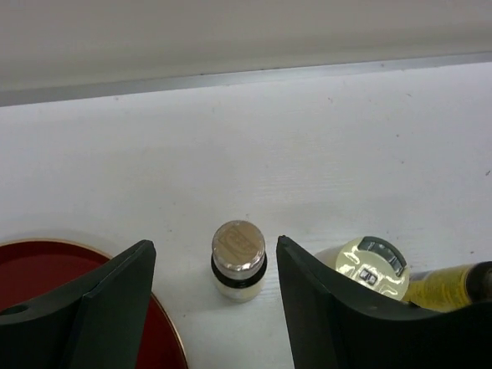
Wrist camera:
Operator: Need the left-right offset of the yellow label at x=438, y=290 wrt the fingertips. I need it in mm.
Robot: 159 mm right.
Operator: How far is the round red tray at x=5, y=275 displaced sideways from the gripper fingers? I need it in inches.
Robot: 8.3 in left.
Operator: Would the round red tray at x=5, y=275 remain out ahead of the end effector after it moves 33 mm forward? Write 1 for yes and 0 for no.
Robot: 1
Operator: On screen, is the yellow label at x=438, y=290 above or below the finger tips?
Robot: Below.
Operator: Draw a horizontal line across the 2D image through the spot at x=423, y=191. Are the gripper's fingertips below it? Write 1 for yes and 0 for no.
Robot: 1.
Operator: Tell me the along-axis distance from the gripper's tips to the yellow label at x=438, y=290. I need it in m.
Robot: 0.021 m.
